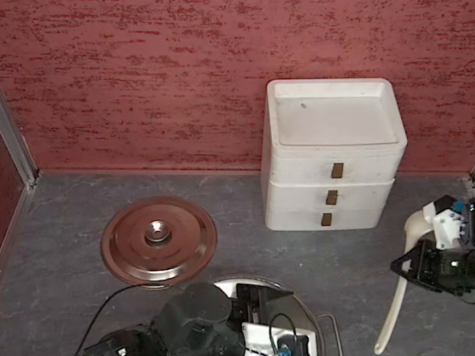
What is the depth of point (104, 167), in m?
1.264
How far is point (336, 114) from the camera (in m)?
1.014
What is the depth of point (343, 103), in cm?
103.8
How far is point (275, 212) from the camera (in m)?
1.076
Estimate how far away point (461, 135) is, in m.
1.182
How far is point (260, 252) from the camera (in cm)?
108.0
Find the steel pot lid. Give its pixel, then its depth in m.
(152, 242), 1.080 m
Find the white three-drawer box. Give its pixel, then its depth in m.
(332, 150), 0.933 m
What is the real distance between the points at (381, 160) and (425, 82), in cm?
25.0
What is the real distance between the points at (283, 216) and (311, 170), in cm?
15.8
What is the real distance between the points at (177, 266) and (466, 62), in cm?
77.2
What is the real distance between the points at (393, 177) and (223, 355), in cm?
62.0
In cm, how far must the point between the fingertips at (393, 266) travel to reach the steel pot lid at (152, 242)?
53.6
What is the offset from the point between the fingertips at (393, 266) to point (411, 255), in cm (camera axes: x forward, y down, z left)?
-4.3, -2.1, -1.5
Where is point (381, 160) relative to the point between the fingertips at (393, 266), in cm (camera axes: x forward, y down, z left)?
15.7, -19.8, -2.9
